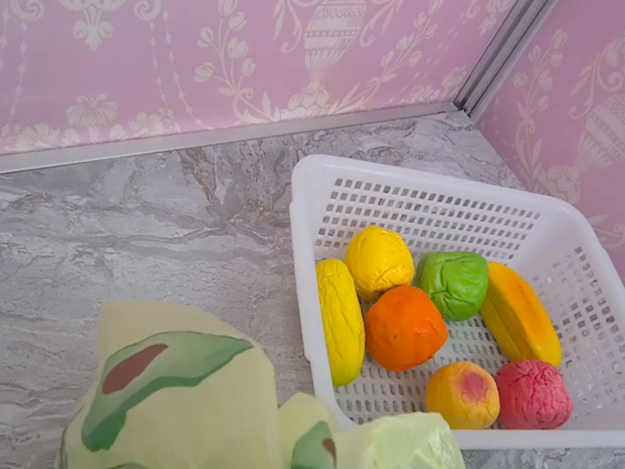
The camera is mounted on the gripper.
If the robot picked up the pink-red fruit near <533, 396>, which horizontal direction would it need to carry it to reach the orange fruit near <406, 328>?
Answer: left
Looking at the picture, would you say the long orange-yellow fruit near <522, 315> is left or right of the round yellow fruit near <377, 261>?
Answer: right
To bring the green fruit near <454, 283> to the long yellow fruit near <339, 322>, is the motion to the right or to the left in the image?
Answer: left
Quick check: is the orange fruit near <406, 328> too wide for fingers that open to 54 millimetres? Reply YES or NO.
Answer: YES
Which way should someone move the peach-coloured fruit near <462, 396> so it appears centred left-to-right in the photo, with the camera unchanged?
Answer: left
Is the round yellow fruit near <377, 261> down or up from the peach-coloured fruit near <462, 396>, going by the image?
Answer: up
